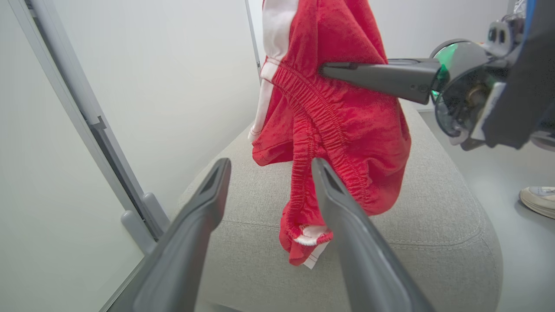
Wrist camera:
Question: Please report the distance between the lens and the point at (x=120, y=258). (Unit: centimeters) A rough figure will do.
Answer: Measured from the camera, the point at (x=120, y=258) is 56 cm away.

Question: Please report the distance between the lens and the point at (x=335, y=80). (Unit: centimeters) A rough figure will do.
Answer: Measured from the camera, the point at (x=335, y=80) is 16 cm away.

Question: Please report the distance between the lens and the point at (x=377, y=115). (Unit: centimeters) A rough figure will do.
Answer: Measured from the camera, the point at (x=377, y=115) is 16 cm away.

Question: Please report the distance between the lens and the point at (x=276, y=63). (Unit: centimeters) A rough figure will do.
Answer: Measured from the camera, the point at (x=276, y=63) is 16 cm away.

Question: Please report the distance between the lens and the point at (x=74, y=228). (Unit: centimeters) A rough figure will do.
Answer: Measured from the camera, the point at (x=74, y=228) is 46 cm away.

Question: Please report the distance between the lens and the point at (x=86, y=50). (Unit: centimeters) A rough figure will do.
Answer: Measured from the camera, the point at (x=86, y=50) is 49 cm away.

